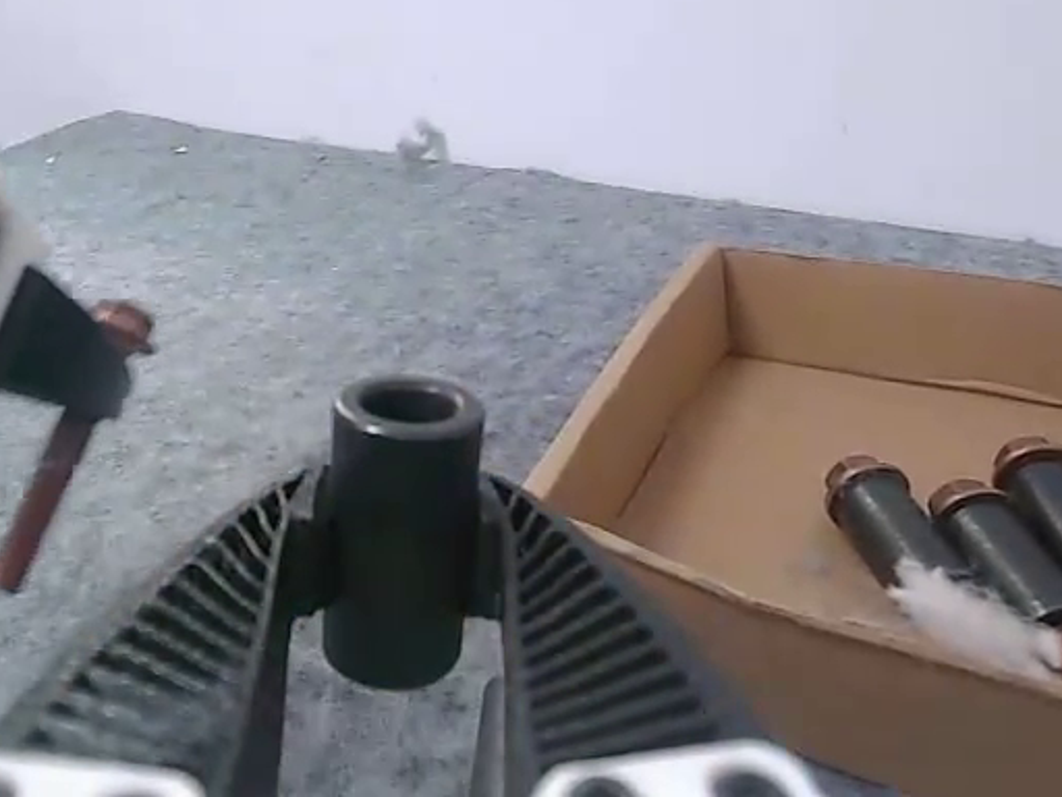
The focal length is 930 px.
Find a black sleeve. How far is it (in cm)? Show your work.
Position in the image: (401, 476)
Opposite edges: (392, 690), (409, 377)
Size in pixels = sqrt((409 - 392)**2 + (690 - 377)**2) = 313 px
Physical size ~ 3.9 cm
Depth = focal length * physical size / size in pixels = 930 * 3.9 / 313 = 11.6 cm
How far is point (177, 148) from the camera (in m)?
0.604
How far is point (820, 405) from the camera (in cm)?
29.1
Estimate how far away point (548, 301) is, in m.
0.374
